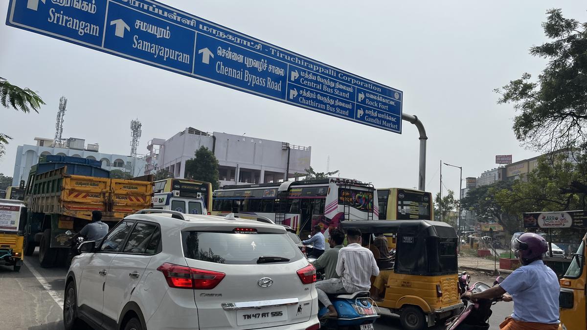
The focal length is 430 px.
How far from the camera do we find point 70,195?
440 inches

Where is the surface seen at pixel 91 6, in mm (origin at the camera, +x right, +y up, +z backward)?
(-4091, 3213, -8664)

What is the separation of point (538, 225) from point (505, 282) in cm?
1302

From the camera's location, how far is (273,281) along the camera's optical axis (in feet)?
13.5

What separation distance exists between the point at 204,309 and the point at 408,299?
4.57 metres

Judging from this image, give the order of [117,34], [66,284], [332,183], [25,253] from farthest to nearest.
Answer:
[332,183] > [25,253] > [117,34] > [66,284]

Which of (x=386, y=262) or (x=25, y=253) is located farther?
(x=25, y=253)

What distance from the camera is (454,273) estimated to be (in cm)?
759

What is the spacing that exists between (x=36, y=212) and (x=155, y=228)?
11.9 m

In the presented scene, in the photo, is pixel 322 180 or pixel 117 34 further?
pixel 322 180

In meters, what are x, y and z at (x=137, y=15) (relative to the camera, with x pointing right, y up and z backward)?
(-3.37, 3.24, -9.26)

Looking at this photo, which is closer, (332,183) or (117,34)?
(117,34)

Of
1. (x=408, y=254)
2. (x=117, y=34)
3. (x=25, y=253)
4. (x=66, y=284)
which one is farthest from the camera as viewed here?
(x=25, y=253)

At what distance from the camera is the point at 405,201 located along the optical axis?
19.6m

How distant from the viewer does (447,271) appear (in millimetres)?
7406

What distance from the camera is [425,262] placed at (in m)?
7.14

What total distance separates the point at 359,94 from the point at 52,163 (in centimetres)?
1087

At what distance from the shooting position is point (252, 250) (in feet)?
13.9

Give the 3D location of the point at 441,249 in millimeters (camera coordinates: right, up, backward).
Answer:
(2532, -1448, -7312)

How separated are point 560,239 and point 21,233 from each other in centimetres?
2256

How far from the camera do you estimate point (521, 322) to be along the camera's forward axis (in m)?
3.69

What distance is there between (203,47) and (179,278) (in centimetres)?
760

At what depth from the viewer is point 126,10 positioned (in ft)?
29.9
